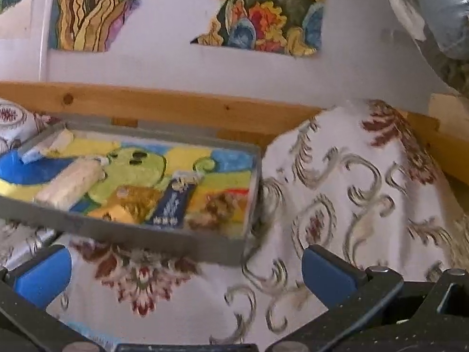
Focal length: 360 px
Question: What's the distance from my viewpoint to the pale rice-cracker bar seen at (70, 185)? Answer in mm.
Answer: I'd estimate 422 mm.

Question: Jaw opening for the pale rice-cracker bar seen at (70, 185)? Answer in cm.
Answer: Just about 4.2 cm.

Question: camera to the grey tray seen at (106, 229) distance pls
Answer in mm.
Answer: Its depth is about 360 mm.

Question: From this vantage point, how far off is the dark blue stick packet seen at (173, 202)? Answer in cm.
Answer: Depth: 42.9 cm.

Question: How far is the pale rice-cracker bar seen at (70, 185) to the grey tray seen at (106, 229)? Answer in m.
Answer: Around 0.095 m.

